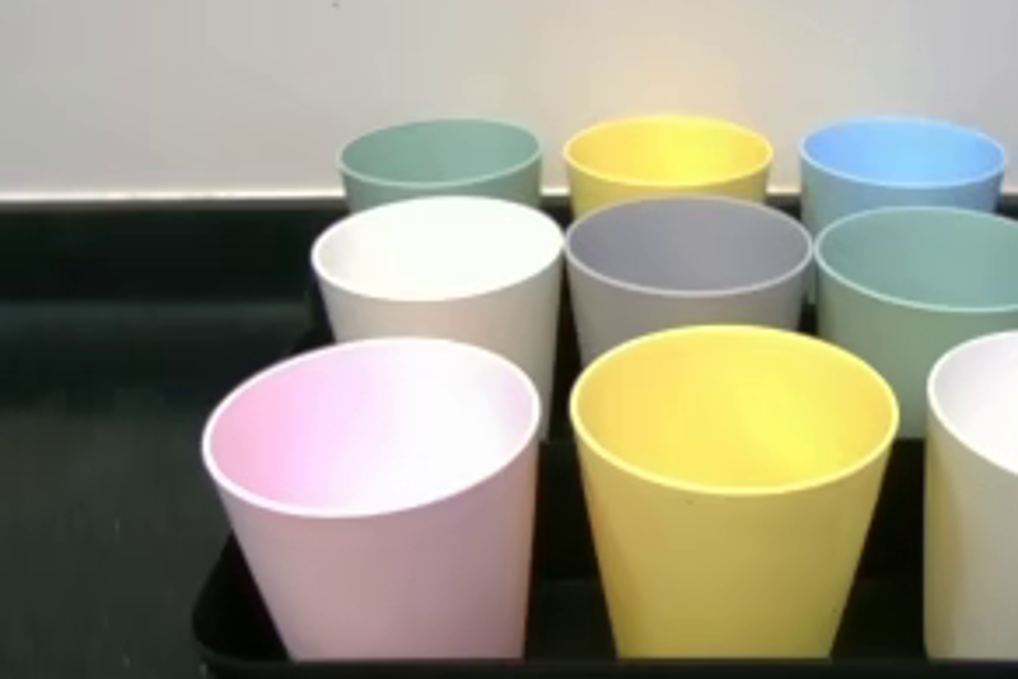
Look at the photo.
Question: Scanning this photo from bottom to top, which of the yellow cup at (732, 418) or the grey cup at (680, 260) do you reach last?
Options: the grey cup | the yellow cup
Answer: the grey cup

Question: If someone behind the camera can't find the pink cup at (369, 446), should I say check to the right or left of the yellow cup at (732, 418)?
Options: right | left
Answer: left

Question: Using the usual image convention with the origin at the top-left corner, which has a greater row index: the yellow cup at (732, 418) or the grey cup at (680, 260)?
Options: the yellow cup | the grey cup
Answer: the yellow cup

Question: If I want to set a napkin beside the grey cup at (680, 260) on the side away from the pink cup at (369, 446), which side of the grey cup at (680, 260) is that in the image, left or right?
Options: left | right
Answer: right

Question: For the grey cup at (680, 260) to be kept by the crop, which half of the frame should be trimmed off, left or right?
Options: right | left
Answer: left

